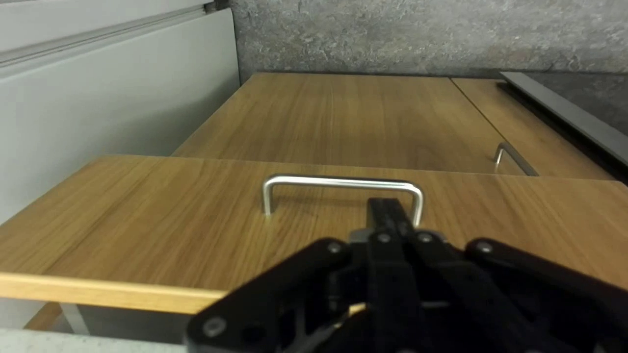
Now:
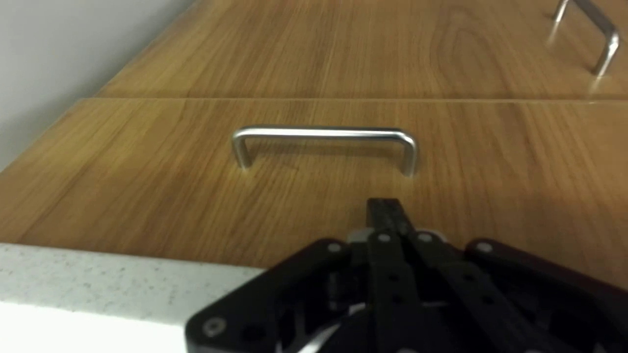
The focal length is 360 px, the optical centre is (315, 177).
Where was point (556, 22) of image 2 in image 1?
[496, 164]
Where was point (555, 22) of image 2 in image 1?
[496, 163]
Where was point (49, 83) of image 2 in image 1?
hidden
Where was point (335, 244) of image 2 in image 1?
on the gripper
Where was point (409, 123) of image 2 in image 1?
hidden
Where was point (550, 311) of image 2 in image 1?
on the gripper
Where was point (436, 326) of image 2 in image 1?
on the gripper
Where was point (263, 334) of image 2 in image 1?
on the gripper
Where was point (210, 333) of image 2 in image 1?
on the gripper
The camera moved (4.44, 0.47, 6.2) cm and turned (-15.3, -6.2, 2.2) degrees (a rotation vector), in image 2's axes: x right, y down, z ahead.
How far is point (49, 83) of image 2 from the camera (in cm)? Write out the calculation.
Same point in image 1: hidden, so can't triangulate
Depth ≈ 37.4 cm
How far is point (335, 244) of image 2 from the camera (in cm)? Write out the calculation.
Same point in image 1: it moves with the camera, so can't triangulate
Depth ≈ 12.1 cm
